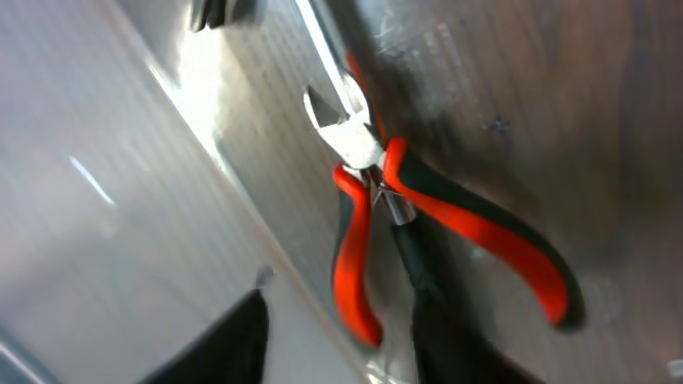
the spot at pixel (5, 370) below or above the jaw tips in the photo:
below
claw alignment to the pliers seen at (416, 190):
right by 24 millimeters; up by 27 millimeters
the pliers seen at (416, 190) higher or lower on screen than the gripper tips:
higher
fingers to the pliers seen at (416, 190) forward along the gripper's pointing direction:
24 millimeters
